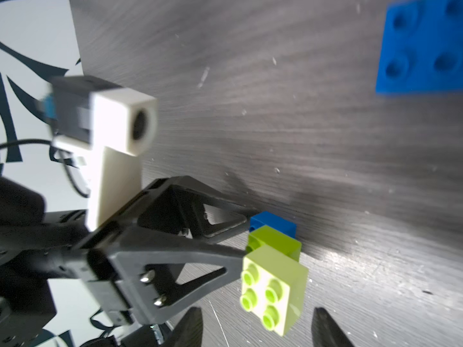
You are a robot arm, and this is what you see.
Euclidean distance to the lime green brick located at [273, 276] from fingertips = 2.3cm
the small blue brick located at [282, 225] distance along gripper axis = 7.4cm
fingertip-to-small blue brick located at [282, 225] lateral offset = right: 1.3cm
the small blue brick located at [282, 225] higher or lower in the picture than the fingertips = higher
